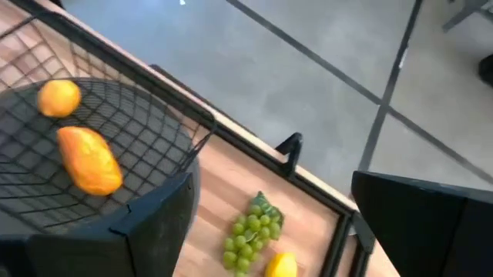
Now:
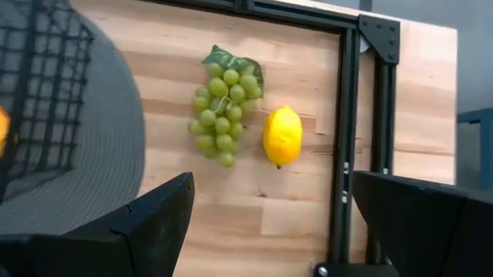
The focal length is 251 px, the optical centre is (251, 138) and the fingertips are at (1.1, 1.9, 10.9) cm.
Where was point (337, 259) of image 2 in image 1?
out of view
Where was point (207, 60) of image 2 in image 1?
[253, 201]
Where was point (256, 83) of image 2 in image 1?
[278, 230]
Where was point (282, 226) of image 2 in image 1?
out of view
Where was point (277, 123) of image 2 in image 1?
[282, 265]
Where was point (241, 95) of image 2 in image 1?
[267, 235]
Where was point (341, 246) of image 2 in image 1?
out of view
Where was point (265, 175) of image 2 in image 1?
out of view
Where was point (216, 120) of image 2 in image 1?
[245, 245]
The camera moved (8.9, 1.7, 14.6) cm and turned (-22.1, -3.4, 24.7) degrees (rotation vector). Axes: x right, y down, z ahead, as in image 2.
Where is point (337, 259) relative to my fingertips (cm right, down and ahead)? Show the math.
Match in image 1: out of view, so can't triangulate
Estimated depth ≈ 30.8 cm
Right of the camera ≈ 10.7 cm
Down from the camera ≈ 15.0 cm
From the fingertips = (right, down, depth) - fingertips = (10.7, 15.0, 30.8) - (1.1, 1.9, 10.9) = (9.6, 13.1, 19.9) cm
Would the fingertips close on that exact spot? no
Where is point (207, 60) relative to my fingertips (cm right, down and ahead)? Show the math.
Match in image 1: (253, 201)
Lens distortion: small
Without the rotation = (253, 201) rotated by (22.1, 3.4, -24.7) degrees = (273, 96)
Shift in x = 273 - 207 = 66 px
Pixels from centre = 273 - 251 = 22 px
Depth = (focal length × move right - pixels from centre × move ahead) / shift = (251 × 8.9 - 22 × 14.6) / 66 = (2233.9 - 321.2) / 66 = 1912.7 / 66 = 29.0 cm
Right of the camera = (x - centre x) × depth / focal length = (207 - 251) × 29.0 / 251 = -5.1 cm
Down from the camera = (y - centre y) × depth / focal length = (60 - 138) × 29.0 / 251 = -9.0 cm
From the fingertips = (right, down, depth) - fingertips = (-5.1, -9.0, 29.0) - (1.1, 1.9, 10.9) = (-6.2, -10.9, 18.1) cm
Would the fingertips close on that exact spot? no
